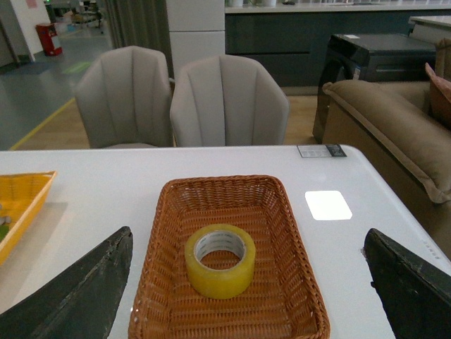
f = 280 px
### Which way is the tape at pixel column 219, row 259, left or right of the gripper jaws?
I'm going with left.

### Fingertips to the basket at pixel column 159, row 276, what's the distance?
35.9 cm from the fingertips.

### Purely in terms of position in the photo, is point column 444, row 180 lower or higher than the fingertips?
In the photo, point column 444, row 180 appears higher than the fingertips.

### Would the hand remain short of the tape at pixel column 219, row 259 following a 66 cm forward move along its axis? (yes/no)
No.

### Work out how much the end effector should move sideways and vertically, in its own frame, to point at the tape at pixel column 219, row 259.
Move 1.9 cm to the left and 29.9 cm down.

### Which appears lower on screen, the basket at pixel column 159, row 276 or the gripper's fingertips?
The basket at pixel column 159, row 276 is lower in the frame.

